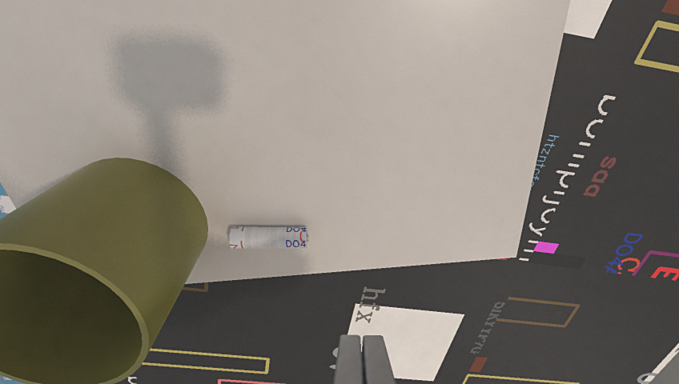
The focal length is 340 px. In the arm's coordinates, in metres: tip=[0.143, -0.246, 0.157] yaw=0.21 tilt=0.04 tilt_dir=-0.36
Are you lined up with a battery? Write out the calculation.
Battery: pixel (268, 238)
Where the gripper would land: (346, 207)
Gap right in the image ~ -0.051 m
Gap up in the image ~ -0.015 m
Image right, in the arm's axes = (cos(yaw), sin(yaw)) = (cos(0.21), sin(0.21)) = (0.978, 0.208)
Image up, in the arm's axes = (-sin(yaw), cos(yaw)) = (-0.208, 0.978)
Move = gap right * image right + gap up * image up = -0.051 * (0.978, 0.208) + (-0.015) * (-0.208, 0.978) = (-0.047, -0.025) m
Goal = tip + move = (0.143, -0.246) + (-0.047, -0.025) = (0.096, -0.271) m
Distance to move = sqrt((-0.047)**2 + (-0.025)**2) = 0.053 m
Lined up (within 0.02 m)? 0.053 >= 0.02, so no
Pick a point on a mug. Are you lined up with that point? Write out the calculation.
Mug: pixel (110, 242)
Where the gripper would land: (346, 207)
Gap right in the image ~ -0.109 m
Gap up in the image ~ 0.023 m, after correcting for the viewing angle (in raw pixels, the point is below the landing spot)
Image right, in the arm's axes = (cos(yaw), sin(yaw)) = (cos(0.21), sin(0.21)) = (0.978, 0.208)
Image up, in the arm's axes = (-sin(yaw), cos(yaw)) = (-0.208, 0.978)
Move = gap right * image right + gap up * image up = -0.109 * (0.978, 0.208) + 0.023 * (-0.208, 0.978) = (-0.111, 0.000) m
Goal = tip + move = (0.143, -0.246) + (-0.111, 0.000) = (0.032, -0.246) m
Distance to move = sqrt((-0.111)**2 + 0.000**2) = 0.111 m
Lined up (within 0.02 m)? 0.111 >= 0.02, so no
